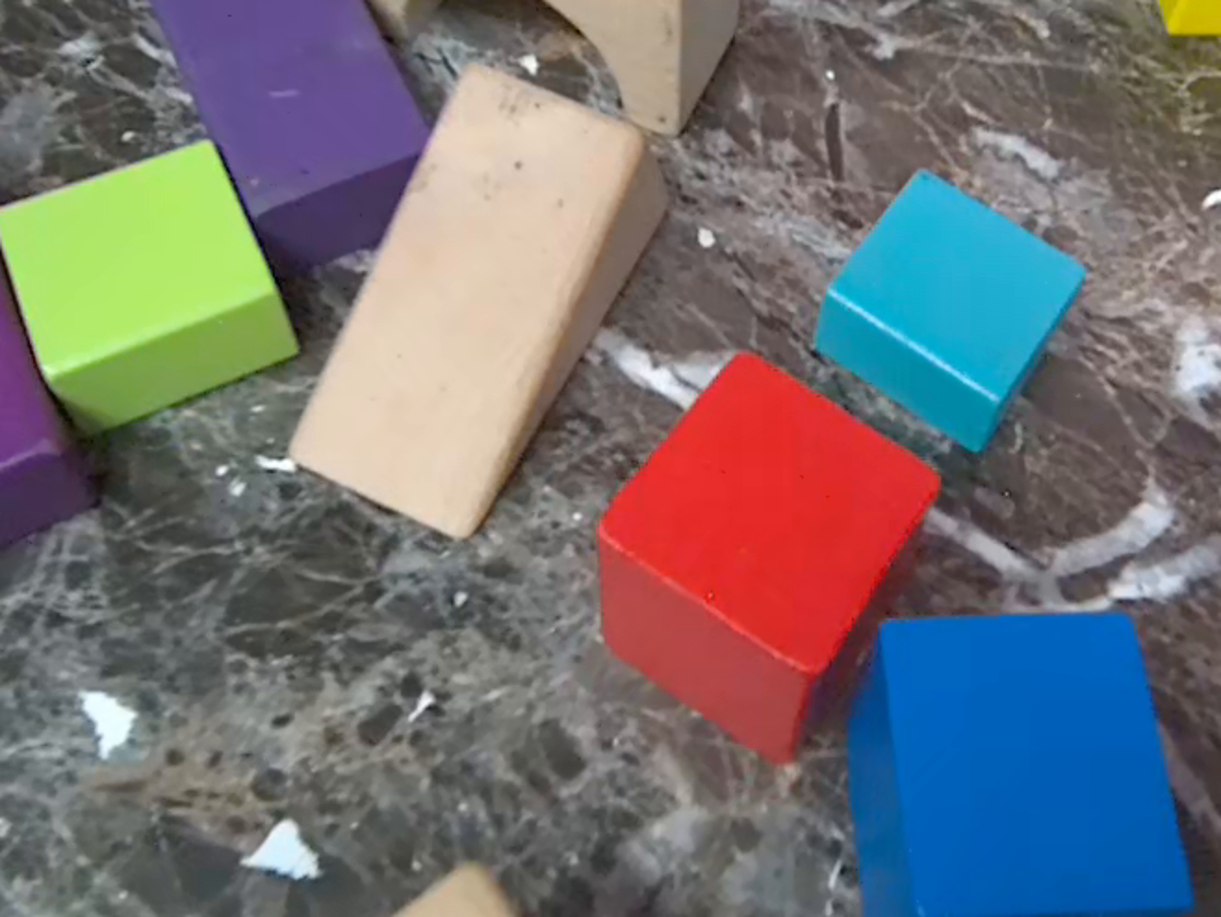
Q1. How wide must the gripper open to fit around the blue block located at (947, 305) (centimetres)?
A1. That'd be about 3.0 cm.

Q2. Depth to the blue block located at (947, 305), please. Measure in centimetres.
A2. I'd estimate 18.0 cm.

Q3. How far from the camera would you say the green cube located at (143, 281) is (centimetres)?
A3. 17.0 cm.

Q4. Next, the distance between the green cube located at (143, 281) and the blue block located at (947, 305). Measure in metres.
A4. About 0.111 m.

